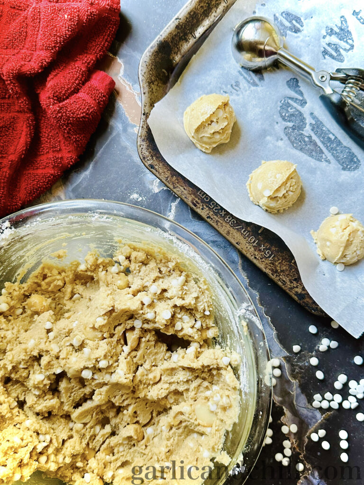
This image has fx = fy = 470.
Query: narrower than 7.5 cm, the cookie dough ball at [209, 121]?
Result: yes
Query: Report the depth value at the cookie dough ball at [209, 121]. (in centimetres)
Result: approximately 35.0 cm
